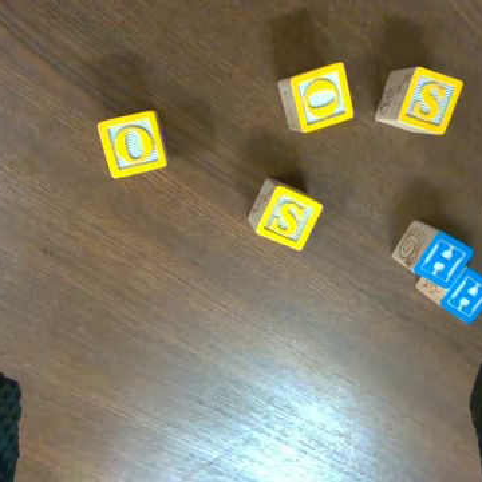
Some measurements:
Along the image's horizontal, which way should someone push the yellow-faced wooden cube seen at (x=287, y=212) to move it toward the yellow cube seen at (x=131, y=139), right or left?
Answer: left
If only the left half of the picture were kept, would the yellow cube seen at (x=131, y=139) be cropped out?
Answer: no
